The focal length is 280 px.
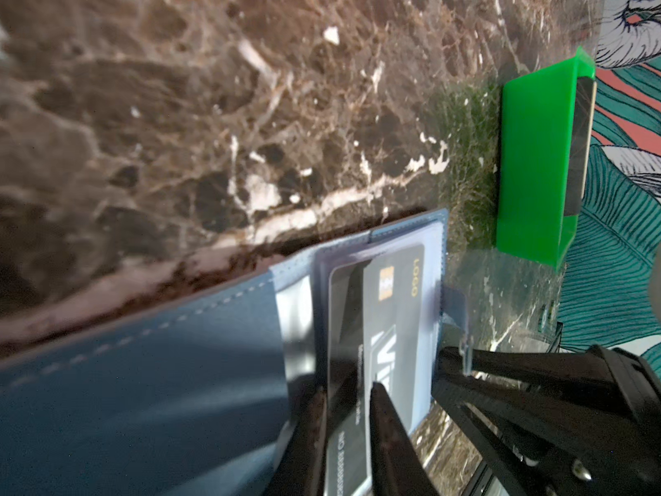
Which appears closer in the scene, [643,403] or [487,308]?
[643,403]

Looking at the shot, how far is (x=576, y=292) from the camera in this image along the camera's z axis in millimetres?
571

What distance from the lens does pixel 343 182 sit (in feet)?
0.311

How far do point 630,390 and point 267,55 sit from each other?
0.199 m

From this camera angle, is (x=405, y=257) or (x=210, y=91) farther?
(x=405, y=257)

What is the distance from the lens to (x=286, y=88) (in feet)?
0.248

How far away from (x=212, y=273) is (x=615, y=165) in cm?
75.4

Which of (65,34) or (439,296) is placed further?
(439,296)

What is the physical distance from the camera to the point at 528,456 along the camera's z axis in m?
0.143

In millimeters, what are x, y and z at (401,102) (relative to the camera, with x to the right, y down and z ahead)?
(29, -55, 110)

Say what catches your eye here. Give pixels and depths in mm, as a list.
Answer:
- black VIP credit card [389, 301]: 106 mm

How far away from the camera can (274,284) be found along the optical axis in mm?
76

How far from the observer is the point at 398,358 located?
118mm

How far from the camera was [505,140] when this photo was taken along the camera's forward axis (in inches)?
7.16

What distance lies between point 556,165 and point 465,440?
20.7 cm

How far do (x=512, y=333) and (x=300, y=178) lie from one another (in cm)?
31.0

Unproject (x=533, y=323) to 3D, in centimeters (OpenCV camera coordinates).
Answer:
(27.6, 9.5, 36.5)

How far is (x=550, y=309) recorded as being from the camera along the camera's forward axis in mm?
448
